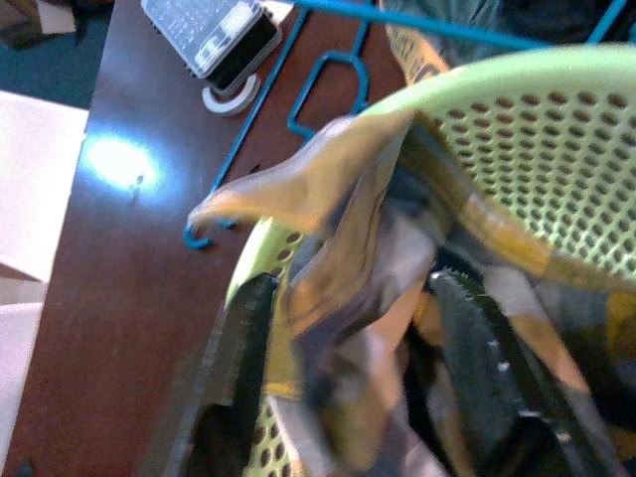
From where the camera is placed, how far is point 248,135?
0.368 meters

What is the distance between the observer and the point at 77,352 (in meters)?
0.409

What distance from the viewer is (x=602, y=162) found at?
19.7 centimetres

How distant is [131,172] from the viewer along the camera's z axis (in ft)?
1.370

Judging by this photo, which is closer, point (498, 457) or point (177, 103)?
point (498, 457)

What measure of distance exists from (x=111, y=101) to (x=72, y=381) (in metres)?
0.296

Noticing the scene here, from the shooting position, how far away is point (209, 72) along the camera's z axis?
355 millimetres

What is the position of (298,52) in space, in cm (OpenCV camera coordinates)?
(-2.0, -16.3, 35.8)

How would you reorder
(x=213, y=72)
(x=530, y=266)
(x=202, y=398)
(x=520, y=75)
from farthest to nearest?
1. (x=213, y=72)
2. (x=530, y=266)
3. (x=520, y=75)
4. (x=202, y=398)

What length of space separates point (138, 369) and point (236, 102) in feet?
0.855

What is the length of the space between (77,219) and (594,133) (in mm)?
470

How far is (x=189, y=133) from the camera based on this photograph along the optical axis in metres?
0.391

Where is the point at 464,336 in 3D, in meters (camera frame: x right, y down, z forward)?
(0.033, 0.023, 0.094)

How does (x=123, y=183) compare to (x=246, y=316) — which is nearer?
(x=246, y=316)

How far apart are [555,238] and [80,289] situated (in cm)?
43.4

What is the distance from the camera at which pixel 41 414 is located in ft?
1.353

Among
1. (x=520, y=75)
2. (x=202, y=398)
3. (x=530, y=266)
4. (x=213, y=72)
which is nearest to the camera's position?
(x=202, y=398)

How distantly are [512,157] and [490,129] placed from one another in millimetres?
28

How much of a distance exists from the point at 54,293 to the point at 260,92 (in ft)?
1.021

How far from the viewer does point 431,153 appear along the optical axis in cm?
21.0

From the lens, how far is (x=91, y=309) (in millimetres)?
411

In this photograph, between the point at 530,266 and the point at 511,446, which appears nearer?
the point at 511,446

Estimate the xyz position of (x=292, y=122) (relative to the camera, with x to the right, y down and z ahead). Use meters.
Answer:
(-0.024, -0.098, 0.349)
